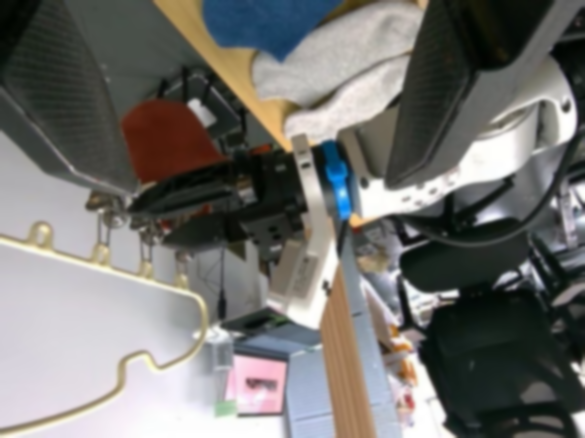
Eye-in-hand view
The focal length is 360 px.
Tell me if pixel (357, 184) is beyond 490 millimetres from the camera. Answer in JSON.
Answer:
{"estimate": false}
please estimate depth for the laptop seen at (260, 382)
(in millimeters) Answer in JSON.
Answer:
{"estimate_mm": 1356}
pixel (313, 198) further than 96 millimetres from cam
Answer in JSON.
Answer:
{"estimate": true}
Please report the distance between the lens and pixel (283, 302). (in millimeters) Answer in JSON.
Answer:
{"estimate_mm": 196}
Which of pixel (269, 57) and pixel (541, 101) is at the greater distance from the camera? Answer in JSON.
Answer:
{"estimate": "pixel (269, 57)"}
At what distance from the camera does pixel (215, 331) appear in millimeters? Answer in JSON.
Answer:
{"estimate_mm": 1151}
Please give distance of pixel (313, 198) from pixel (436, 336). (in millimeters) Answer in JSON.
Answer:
{"estimate_mm": 1627}
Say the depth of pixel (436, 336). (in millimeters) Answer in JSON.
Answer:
{"estimate_mm": 1605}
